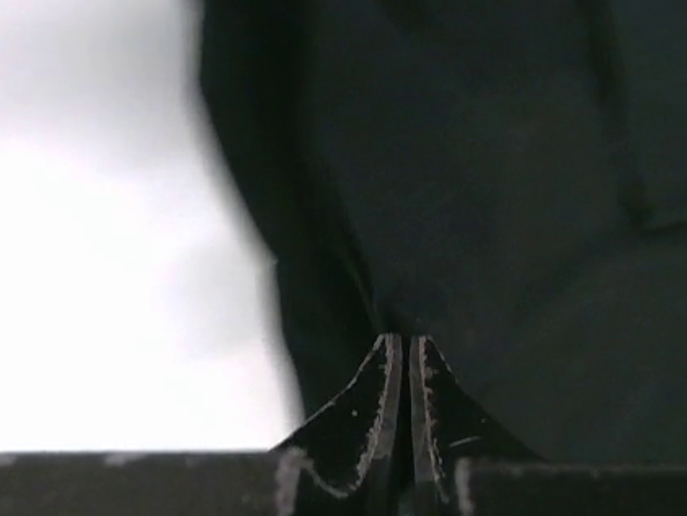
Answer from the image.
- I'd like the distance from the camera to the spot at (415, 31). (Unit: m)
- 0.255 m
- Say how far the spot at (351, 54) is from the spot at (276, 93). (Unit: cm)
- 3.3 cm
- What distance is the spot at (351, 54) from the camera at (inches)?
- 9.6 in
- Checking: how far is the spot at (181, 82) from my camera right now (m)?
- 0.230 m
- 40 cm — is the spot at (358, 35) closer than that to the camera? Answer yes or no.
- Yes
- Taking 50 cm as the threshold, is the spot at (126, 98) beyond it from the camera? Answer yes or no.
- No
